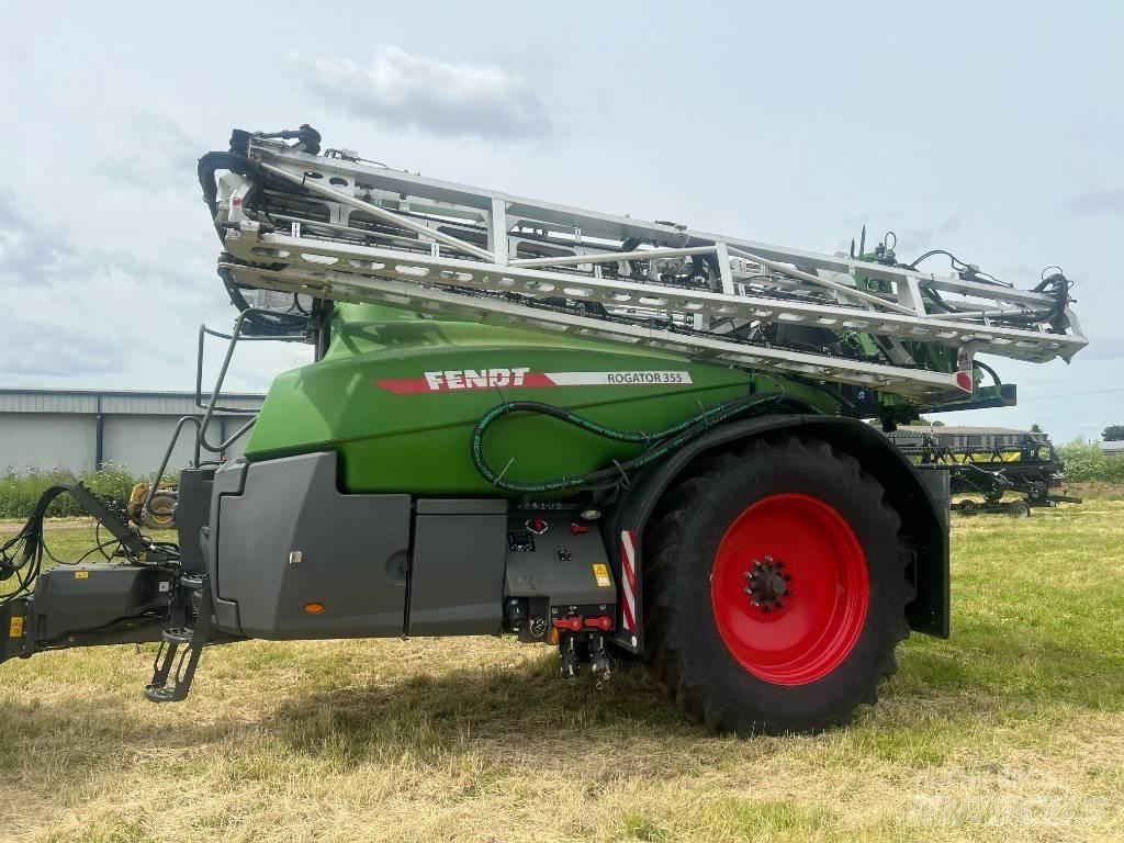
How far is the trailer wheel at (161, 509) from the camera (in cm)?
526.6
